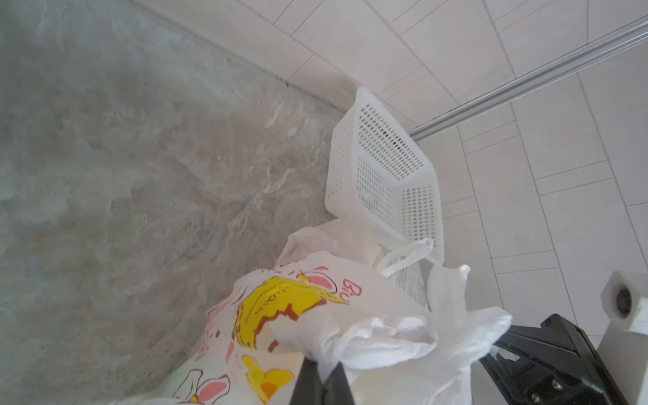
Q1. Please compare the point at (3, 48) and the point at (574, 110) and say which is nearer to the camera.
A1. The point at (3, 48).

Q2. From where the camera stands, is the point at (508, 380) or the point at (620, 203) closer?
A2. The point at (508, 380).

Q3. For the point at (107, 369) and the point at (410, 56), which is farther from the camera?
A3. The point at (410, 56).

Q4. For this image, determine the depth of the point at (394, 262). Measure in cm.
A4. 50.9 centimeters.

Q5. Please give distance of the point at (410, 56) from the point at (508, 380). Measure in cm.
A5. 51.3 centimeters.

